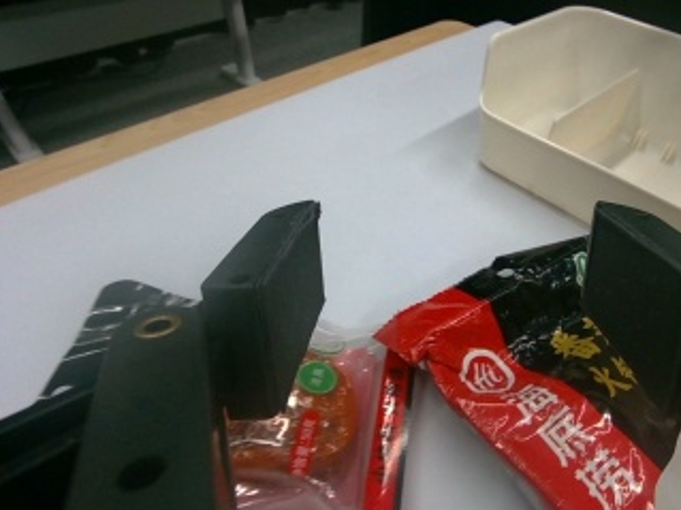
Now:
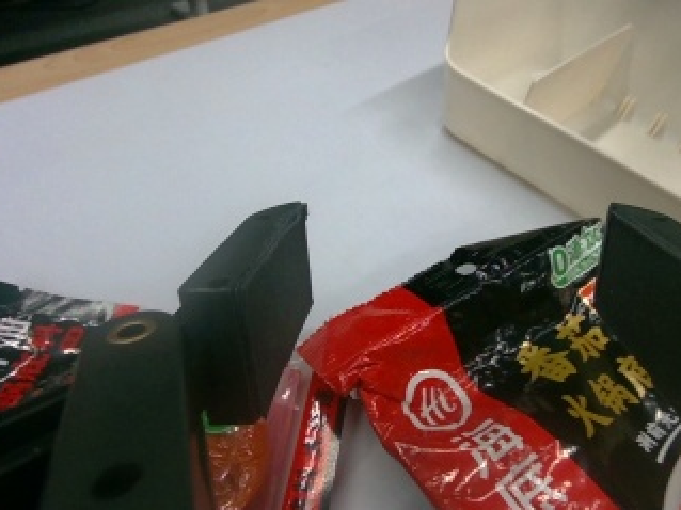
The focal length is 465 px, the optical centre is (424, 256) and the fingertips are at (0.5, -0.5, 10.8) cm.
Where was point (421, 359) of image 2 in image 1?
[473, 341]
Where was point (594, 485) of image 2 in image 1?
[617, 430]
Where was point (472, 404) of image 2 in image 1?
[515, 375]
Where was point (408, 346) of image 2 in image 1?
[462, 330]
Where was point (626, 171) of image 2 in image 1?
[641, 193]
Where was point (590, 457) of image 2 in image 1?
[612, 410]
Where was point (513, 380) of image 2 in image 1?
[548, 358]
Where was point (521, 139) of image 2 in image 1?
[547, 169]
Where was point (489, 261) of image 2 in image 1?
[524, 266]
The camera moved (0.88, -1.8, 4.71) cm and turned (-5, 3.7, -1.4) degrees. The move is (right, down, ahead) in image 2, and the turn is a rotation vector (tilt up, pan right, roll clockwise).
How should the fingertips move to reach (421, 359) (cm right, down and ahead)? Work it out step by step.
Same point in image 1: (473, 341)
Lens distortion: small
Without the rotation = (473, 341) rotated by (5, -3.7, 1.4) degrees = (441, 300)
Parallax in y = 300 - 359 = -59 px
Pixels from centre = 300 - 256 = 44 px
Depth = (focal length * move down - pixels from centre * move ahead) / parallax = (465 * (-1.8) - 44 * 4.71) / (-59) = (-837 - 207.24) / (-59) = -1044.24 / (-59) = 17.7 cm
Right of the camera = (x - centre x) * depth / focal length = (421 - 424) * 17.7 / 465 = -0.1 cm
Down from the camera = (y - centre y) * depth / focal length = (359 - 256) * 17.7 / 465 = 3.9 cm
Offset = (right, down, depth) - fingertips = (-0.1, 3.9, 17.7) - (0.5, -0.5, 10.8) = (-0.6, 4.4, 6.9) cm
Between the fingers? no
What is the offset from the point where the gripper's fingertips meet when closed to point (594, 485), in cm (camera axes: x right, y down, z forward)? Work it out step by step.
Same point in image 1: (617, 430)
Lens distortion: small
Without the rotation = (617, 430) rotated by (5, -3.7, 1.4) degrees = (574, 386)
Parallax in y = 386 - 485 = -99 px
Pixels from centre = 386 - 256 = 130 px
Depth = (focal length * move down - pixels from centre * move ahead) / parallax = (465 * (-1.8) - 130 * 4.71) / (-99) = (-837 - 612.3) / (-99) = -1449.3 / (-99) = 14.6 cm
Right of the camera = (x - centre x) * depth / focal length = (594 - 424) * 14.6 / 465 = 5.3 cm
Down from the camera = (y - centre y) * depth / focal length = (485 - 256) * 14.6 / 465 = 7.2 cm
Offset = (right, down, depth) - fingertips = (5.3, 7.2, 14.6) - (0.5, -0.5, 10.8) = (4.8, 7.7, 3.8) cm
Between the fingers? no
